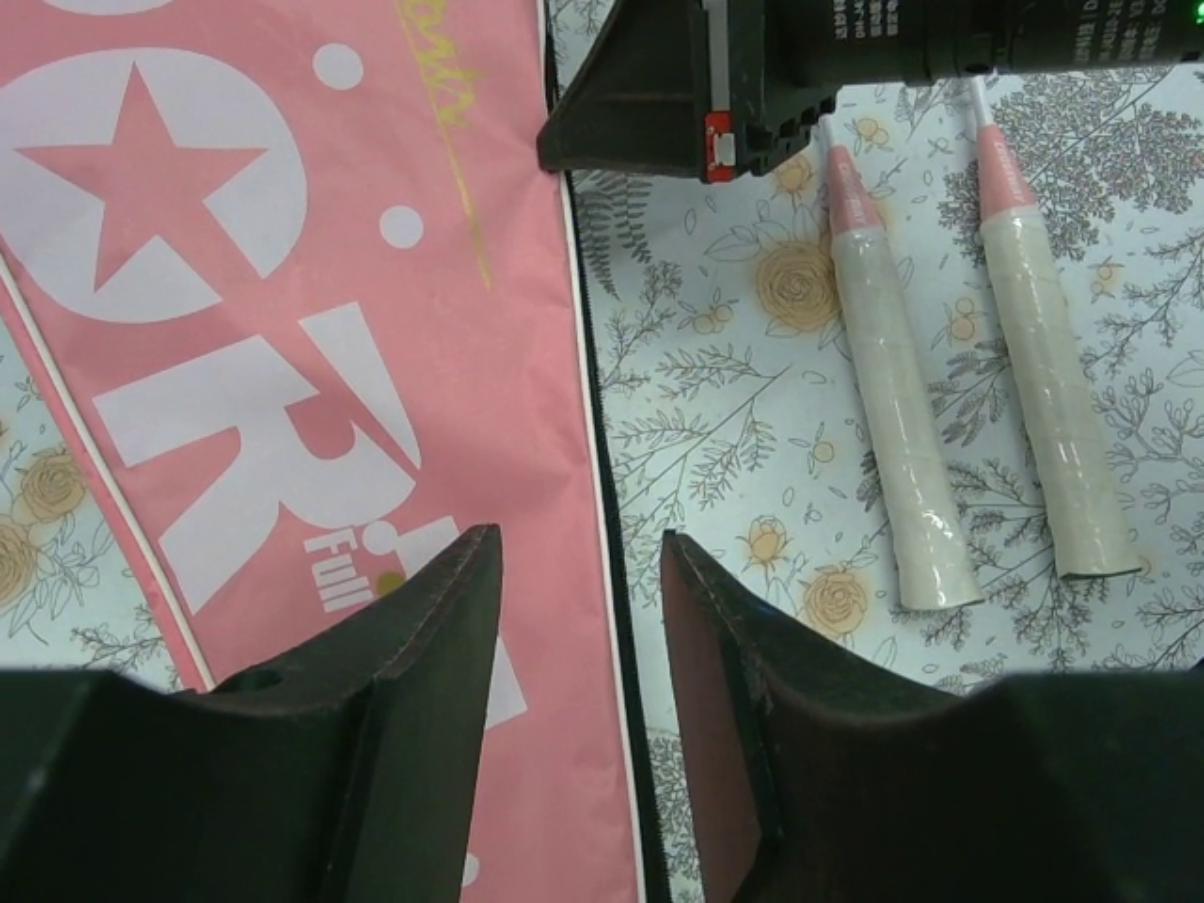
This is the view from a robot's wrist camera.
Report the longest visible dimension of the white tube at (1088, 527). Measure in centimetres.
Answer:
16 centimeters
Measure how far the fabric at (738, 437) and the white tube at (1088, 527) are from each other. Measure in centimetres.
Answer:
15 centimeters
I'm wondering whether the white tube at (1088, 527) is less wide than 7 centimeters.
Answer:
yep
